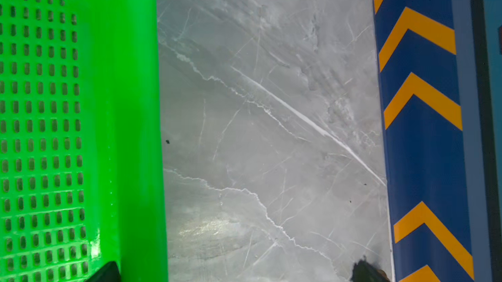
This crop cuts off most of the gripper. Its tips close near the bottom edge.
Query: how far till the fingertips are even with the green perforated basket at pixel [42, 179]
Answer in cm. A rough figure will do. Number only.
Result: 7
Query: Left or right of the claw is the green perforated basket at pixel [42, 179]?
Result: left
